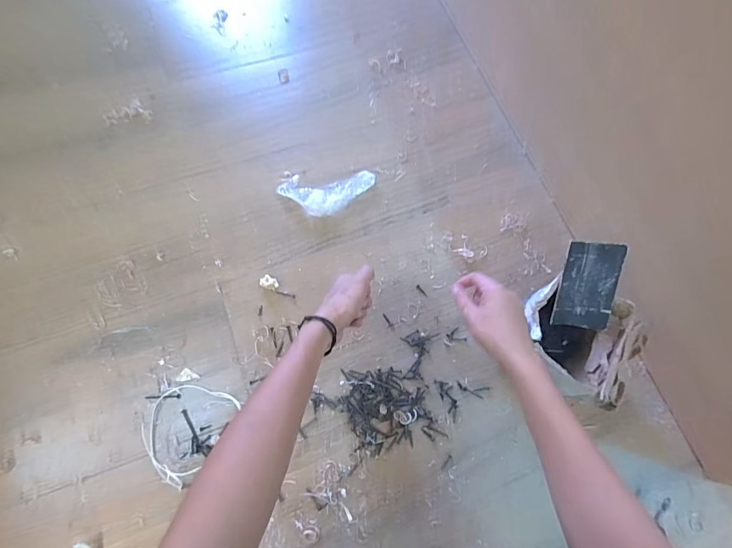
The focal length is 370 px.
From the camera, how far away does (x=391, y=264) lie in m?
0.583

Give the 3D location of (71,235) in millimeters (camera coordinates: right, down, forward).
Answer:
(-450, -58, 555)

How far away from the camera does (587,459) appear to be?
0.323 meters

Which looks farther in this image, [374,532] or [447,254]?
[447,254]

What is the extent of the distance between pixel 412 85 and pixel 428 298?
1.339 feet

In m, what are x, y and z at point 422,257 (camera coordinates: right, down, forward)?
(0.089, -0.026, 0.589)

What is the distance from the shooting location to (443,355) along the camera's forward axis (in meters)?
0.543

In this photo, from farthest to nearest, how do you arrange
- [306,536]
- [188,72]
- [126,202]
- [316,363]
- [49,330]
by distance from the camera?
1. [188,72]
2. [126,202]
3. [49,330]
4. [306,536]
5. [316,363]

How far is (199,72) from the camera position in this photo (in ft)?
2.217

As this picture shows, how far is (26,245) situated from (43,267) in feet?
0.163

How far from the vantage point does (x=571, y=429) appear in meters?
0.343

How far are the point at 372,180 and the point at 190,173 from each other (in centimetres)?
30.3

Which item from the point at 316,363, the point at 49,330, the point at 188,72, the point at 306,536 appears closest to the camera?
the point at 316,363

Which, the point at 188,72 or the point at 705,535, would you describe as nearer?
the point at 705,535

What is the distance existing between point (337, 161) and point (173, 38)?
1.333ft

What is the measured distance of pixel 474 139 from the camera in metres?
0.662

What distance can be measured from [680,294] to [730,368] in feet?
0.323

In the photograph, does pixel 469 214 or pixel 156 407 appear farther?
pixel 469 214

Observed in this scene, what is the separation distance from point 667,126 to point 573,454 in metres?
0.369

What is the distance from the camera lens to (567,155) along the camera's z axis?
1.814 feet

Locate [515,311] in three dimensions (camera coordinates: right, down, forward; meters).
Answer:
(0.179, 0.045, 0.441)

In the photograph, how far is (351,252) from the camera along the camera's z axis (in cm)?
58.5

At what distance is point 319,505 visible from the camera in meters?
0.476
